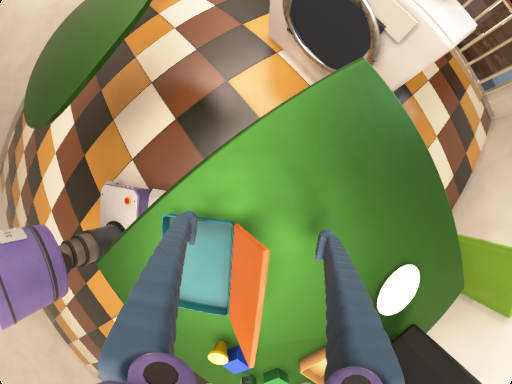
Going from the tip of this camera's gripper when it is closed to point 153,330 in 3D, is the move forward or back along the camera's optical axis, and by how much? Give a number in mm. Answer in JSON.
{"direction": "back", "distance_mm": 247}

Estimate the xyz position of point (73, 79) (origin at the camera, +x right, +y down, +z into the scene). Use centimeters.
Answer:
(-62.7, -38.7, 35.9)

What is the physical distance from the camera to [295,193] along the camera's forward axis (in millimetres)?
353

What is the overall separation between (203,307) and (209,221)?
19.6 centimetres

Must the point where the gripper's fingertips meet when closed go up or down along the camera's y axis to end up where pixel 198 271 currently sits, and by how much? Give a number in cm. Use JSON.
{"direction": "down", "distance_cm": 9.3}

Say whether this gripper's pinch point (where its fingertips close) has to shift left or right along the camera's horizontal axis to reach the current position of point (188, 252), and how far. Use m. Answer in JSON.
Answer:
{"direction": "left", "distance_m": 0.137}

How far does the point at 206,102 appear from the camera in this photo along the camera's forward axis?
3.493 ft

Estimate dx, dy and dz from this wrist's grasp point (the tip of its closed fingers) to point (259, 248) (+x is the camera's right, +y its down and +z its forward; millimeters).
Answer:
(2, -7, -91)

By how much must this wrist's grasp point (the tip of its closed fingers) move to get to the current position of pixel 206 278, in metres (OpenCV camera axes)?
(-0.103, 0.108, 0.061)

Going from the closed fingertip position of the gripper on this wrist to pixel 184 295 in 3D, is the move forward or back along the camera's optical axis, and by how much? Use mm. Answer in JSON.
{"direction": "forward", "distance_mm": 62}

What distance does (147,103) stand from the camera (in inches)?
42.17

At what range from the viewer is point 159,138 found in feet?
3.521

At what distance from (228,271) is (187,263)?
0.283ft

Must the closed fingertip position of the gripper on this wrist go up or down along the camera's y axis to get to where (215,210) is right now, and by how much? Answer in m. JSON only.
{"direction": "up", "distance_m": 0.034}

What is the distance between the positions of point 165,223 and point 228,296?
7.33 inches

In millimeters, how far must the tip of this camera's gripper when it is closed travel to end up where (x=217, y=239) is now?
98

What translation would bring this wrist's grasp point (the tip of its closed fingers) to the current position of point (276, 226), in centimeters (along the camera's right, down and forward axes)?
(3.7, -0.4, 6.0)

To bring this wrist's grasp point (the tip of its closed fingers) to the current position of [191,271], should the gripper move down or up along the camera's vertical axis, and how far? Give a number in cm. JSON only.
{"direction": "down", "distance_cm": 9.5}

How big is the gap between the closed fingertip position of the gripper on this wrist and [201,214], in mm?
126

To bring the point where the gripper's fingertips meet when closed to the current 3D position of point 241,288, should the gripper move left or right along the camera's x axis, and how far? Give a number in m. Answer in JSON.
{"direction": "left", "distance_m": 0.023}
